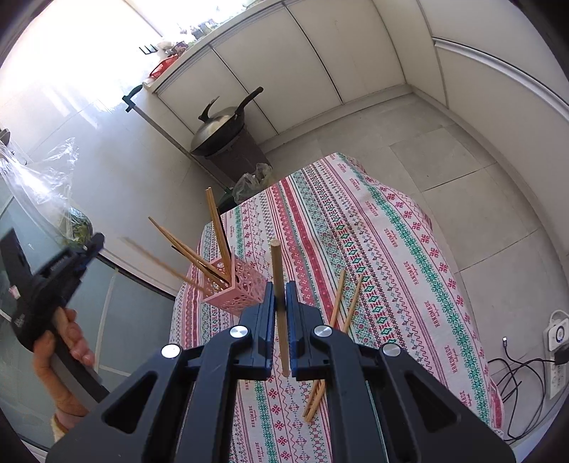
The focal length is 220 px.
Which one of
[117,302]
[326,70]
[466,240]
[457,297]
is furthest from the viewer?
[326,70]

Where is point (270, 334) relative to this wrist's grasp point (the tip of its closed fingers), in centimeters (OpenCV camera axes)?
(-0.5, 0.3, -4.7)

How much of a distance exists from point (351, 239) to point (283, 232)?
14.8 centimetres

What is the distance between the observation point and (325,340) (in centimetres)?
7.6

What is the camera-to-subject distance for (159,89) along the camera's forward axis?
85.8 cm

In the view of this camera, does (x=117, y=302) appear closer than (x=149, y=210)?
Yes

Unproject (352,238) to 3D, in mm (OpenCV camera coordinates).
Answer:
(127, 6, 371)

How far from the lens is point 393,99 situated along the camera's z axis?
95.5 cm

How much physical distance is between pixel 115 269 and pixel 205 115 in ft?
2.549

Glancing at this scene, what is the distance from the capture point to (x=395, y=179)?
0.702 m

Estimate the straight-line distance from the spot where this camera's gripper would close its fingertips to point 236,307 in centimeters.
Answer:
26.5

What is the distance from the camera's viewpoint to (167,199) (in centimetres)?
83.2

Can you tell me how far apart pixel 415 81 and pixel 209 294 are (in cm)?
124.9

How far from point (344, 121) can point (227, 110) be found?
0.632 metres

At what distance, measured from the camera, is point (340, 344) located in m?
0.073

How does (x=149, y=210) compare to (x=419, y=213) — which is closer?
(x=419, y=213)

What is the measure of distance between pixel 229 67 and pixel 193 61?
0.195 meters

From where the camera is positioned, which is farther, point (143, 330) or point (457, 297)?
point (143, 330)

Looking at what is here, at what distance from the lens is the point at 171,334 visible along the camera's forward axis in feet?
1.587

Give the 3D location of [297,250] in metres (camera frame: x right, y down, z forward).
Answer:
(0.032, 0.028, 0.414)

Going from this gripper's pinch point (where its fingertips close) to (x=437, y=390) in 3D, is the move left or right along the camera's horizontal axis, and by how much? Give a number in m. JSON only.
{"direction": "right", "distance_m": 0.048}

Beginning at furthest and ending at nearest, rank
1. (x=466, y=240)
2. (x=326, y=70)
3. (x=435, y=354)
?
(x=326, y=70), (x=466, y=240), (x=435, y=354)

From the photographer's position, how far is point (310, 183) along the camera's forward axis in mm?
499

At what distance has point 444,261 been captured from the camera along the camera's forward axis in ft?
0.859

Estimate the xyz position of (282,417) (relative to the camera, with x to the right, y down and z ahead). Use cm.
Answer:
(0.2, 28.2, 25.3)

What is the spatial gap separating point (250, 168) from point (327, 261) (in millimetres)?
796

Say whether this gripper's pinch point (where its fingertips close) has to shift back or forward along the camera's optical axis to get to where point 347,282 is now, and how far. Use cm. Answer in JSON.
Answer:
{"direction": "forward", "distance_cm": 20.4}
